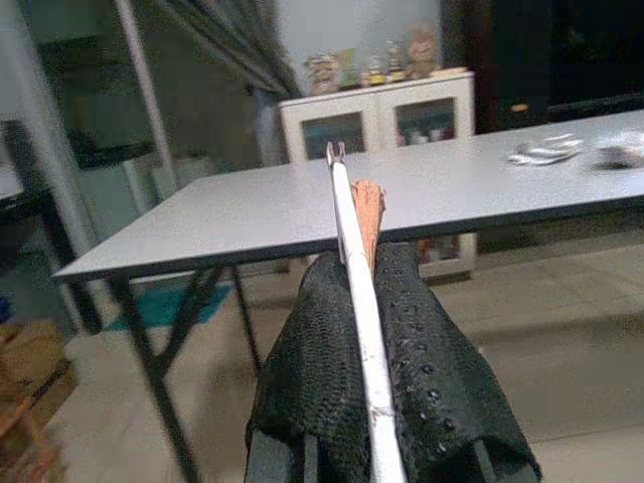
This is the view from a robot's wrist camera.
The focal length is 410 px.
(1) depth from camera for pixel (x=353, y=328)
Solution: 6.8 centimeters
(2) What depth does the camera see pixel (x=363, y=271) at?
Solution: 7.7 centimeters
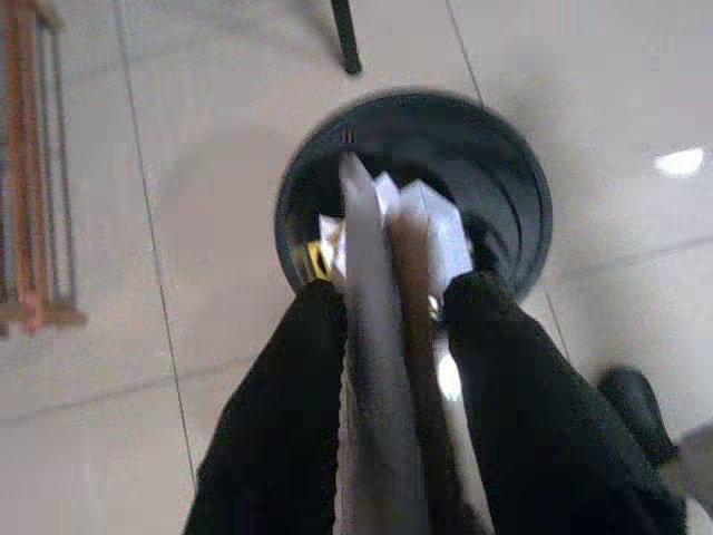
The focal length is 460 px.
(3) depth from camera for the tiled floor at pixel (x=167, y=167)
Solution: 75.4 centimeters
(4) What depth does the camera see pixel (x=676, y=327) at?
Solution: 61.8 centimeters
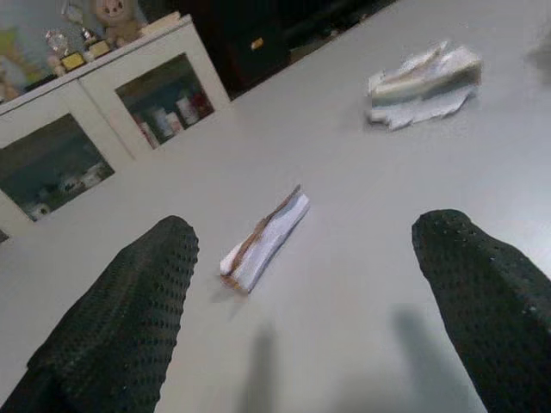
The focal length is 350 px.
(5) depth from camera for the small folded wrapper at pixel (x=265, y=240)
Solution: 25.4 centimeters
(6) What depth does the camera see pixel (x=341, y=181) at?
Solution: 29.7 centimeters
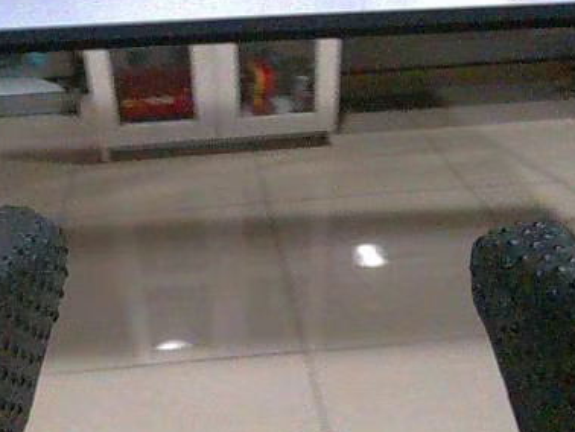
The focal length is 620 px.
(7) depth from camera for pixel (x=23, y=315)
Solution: 8.0 centimeters
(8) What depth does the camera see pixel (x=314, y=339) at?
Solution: 122.9 centimeters
